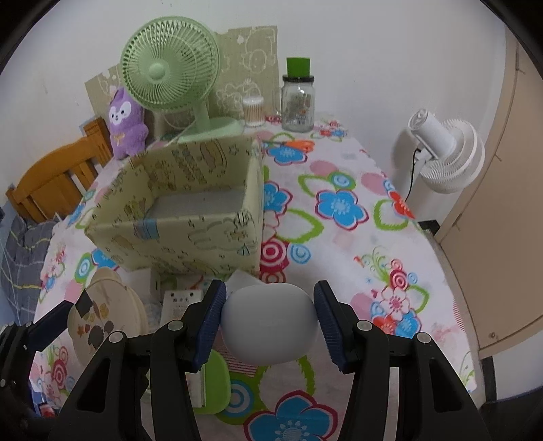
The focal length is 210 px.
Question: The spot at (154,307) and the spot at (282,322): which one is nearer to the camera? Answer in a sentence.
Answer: Weighing the spot at (154,307) against the spot at (282,322) for camera distance, the nearer is the spot at (282,322).

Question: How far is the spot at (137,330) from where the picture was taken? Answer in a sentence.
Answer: In camera coordinates, the spot at (137,330) has a depth of 90 mm.

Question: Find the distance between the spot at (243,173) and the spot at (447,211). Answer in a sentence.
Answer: The actual distance between the spot at (243,173) and the spot at (447,211) is close to 1374 mm.

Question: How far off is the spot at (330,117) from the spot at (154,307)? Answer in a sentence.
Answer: In the real scene, the spot at (154,307) and the spot at (330,117) are separated by 617 mm, point to point.

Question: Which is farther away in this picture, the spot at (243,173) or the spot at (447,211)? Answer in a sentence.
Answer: Between the spot at (243,173) and the spot at (447,211), the object deeper in the scene is the spot at (447,211).

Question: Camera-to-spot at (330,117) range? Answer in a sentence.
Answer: The z-distance from the camera to the spot at (330,117) is 530 mm.

